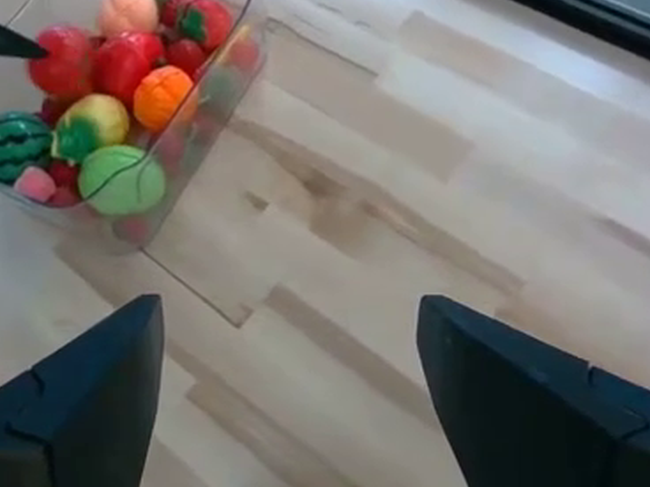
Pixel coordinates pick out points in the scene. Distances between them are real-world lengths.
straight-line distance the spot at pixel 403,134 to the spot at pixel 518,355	38.4cm.
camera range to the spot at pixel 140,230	42.0cm.
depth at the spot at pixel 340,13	50.4cm.
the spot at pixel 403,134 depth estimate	45.3cm.
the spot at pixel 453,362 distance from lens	9.7cm.
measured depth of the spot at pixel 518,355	8.4cm.
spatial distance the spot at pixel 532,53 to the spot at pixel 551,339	23.3cm.
